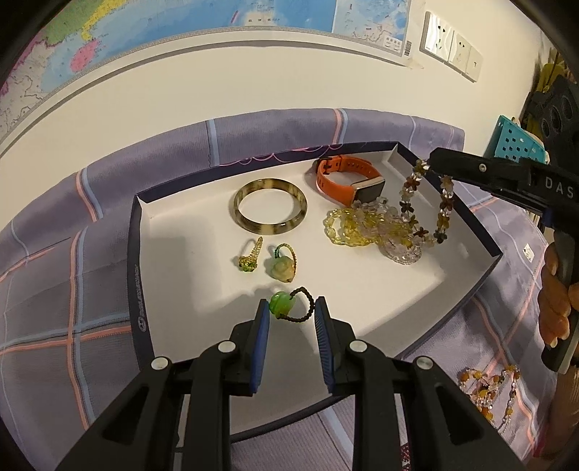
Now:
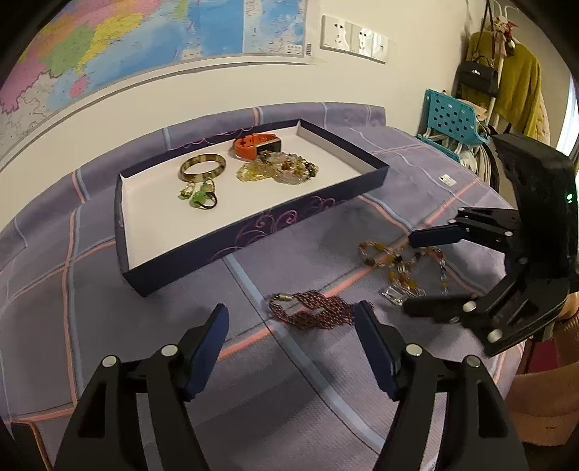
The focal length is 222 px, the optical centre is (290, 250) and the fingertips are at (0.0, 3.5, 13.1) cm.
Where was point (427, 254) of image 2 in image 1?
[508, 376]
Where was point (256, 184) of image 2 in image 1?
[356, 255]
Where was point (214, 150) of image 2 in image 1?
[286, 174]
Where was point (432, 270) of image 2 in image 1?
[505, 396]
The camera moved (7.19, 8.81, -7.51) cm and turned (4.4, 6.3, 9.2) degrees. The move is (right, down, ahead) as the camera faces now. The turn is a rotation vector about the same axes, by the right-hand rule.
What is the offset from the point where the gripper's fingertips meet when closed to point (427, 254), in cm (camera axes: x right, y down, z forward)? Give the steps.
Same point in image 1: (508, 376)
Lens distortion: too large to triangulate
Depth ≈ 19.2 cm
Right of the camera ≈ 13.7 cm
Down from the camera ≈ 0.4 cm
Offset = (right, down, depth) - fingertips = (13.7, 0.4, 19.2) - (0.0, 3.5, 13.1) = (13.7, -3.1, 6.1) cm
Is that point where the fingertips would close? no
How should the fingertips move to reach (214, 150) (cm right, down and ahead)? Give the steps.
Same point in image 1: (286, 174)
Lens distortion: too large to triangulate
Depth ≈ 28.2 cm
Right of the camera ≈ -10.9 cm
Down from the camera ≈ -14.2 cm
Offset = (right, down, depth) - fingertips = (-10.9, -14.2, 28.2) - (0.0, 3.5, 13.1) = (-10.9, -17.7, 15.1) cm
Is that point where the fingertips would close? no
